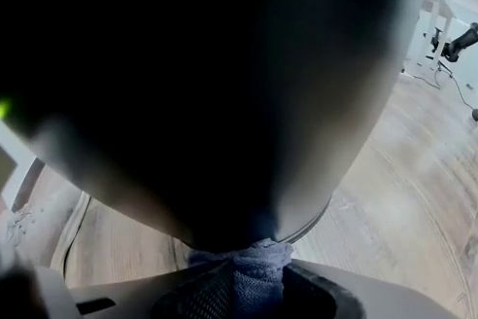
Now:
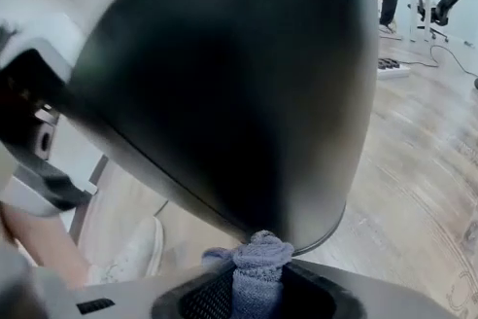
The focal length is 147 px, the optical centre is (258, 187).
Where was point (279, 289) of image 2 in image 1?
on the gripper
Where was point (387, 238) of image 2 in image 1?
[379, 236]
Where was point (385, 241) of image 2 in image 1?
[376, 240]
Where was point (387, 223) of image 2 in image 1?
[380, 215]
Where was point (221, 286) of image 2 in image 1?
on the gripper
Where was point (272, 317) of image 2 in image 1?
on the gripper
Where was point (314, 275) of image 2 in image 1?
on the gripper
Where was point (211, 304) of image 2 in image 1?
on the gripper
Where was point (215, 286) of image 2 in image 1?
on the gripper
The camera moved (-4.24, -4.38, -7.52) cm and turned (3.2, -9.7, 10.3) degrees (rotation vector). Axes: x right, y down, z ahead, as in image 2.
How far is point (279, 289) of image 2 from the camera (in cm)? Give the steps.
Match in image 1: it moves with the camera, so can't triangulate
Depth by eye ≈ 8.0 cm
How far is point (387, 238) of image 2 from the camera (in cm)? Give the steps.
Match in image 1: (379, 236)
Lens distortion: too large to triangulate
Depth by eye ≈ 16.9 cm
